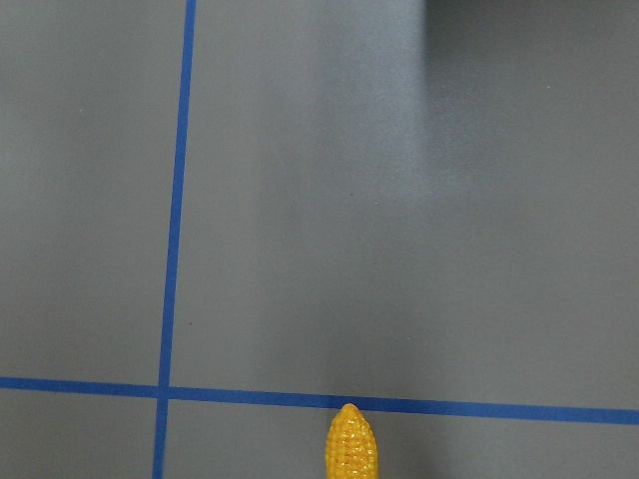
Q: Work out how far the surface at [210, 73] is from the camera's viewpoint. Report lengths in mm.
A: Roughly 420 millimetres.
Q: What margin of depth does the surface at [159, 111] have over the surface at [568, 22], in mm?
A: Depth difference is 56 millimetres.
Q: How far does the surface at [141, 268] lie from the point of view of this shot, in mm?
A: I'd estimate 405 millimetres.
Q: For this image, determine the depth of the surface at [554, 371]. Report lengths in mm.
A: Maybe 335 millimetres.
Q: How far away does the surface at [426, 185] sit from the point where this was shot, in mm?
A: About 371 millimetres from the camera.
